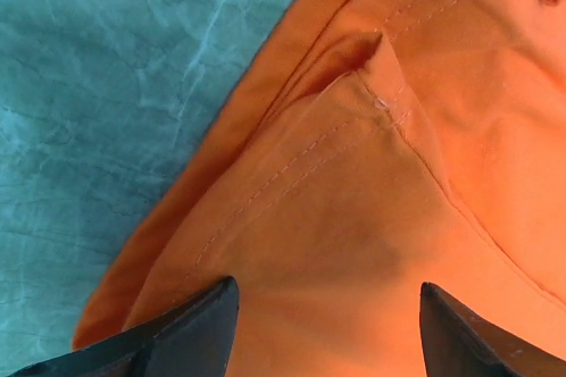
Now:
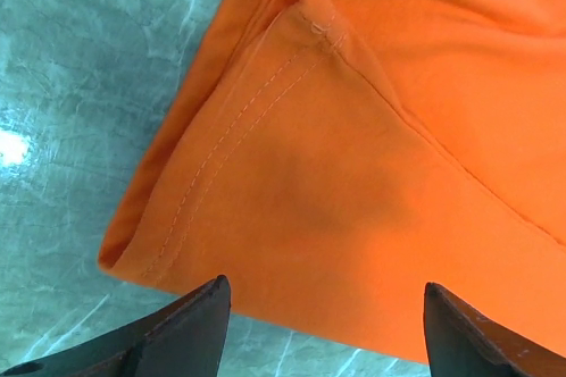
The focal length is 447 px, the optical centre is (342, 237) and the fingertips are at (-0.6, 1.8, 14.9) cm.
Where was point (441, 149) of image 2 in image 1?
[476, 224]
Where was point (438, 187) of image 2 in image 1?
[464, 261]
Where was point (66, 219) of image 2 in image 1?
[19, 294]
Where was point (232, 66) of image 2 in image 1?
[265, 129]
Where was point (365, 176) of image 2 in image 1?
[393, 252]
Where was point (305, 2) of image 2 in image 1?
[372, 72]
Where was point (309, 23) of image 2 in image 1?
[374, 97]
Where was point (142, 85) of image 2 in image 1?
[129, 140]
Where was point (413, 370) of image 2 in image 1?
out of view
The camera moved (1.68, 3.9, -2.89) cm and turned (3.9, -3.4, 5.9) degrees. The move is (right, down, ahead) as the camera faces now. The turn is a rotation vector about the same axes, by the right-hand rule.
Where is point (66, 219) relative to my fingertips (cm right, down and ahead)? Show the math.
Same point in image 1: (19, 294)
Lens distortion: small
Corrected for the turn = (19, 294) rotated by (-3.9, 3.4, -5.9) degrees = (63, 353)
Parallax in y = 353 - 219 = 134 px
Pixels from centre = 353 - 237 = 116 px
Depth = (focal length · move down - pixels from centre · move ahead) / parallax = (447 · 3.9 - 116 · (-2.89)) / 134 = (1743.3 - (-335.24)) / 134 = 2078.54 / 134 = 15.5 cm
Right of the camera = (x - centre x) · depth / focal length = (66 - 342) · 15.5 / 447 = -9.6 cm
Down from the camera = (y - centre y) · depth / focal length = (219 - 237) · 15.5 / 447 = -0.6 cm
Offset = (right, down, depth) - fingertips = (-9.6, -0.6, 15.5) - (-0.6, 1.8, 14.9) = (-9.0, -2.4, 0.6) cm
Would the fingertips close on that exact spot? no
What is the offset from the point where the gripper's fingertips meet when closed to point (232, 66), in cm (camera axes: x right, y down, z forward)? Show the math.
Same point in image 1: (265, 129)
Lens distortion: small
Corrected for the turn = (265, 129) rotated by (-3.9, 3.4, -5.9) degrees = (284, 168)
Parallax in y = 168 - 66 = 102 px
Pixels from centre = 168 - 237 = -69 px
Depth = (focal length · move down - pixels from centre · move ahead) / parallax = (447 · 3.9 - (-69) · (-2.89)) / 102 = (1743.3 - 199.41) / 102 = 1543.89 / 102 = 15.1 cm
Right of the camera = (x - centre x) · depth / focal length = (232 - 342) · 15.1 / 447 = -3.7 cm
Down from the camera = (y - centre y) · depth / focal length = (66 - 237) · 15.1 / 447 = -5.8 cm
Offset = (right, down, depth) - fingertips = (-3.7, -5.8, 15.1) - (-0.6, 1.8, 14.9) = (-3.1, -7.6, 0.2) cm
Would the fingertips close on that exact spot? no
